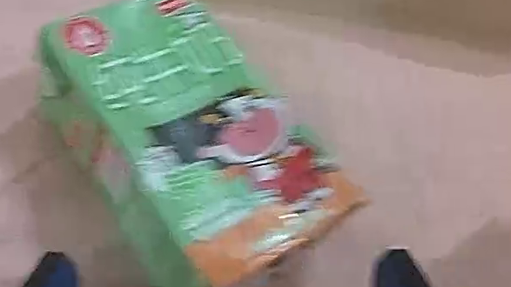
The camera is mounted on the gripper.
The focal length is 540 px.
[request] What's the minimum gripper opening that fits around the green milk carton? Use a full sentence.
[reply] A grasp on the green milk carton requires a jaw opening of about 4.9 cm.
[request] Find the distance between the green milk carton and the camera. Use a full sentence.
[reply] Along the camera's viewing axis, the green milk carton is 11.5 cm out.
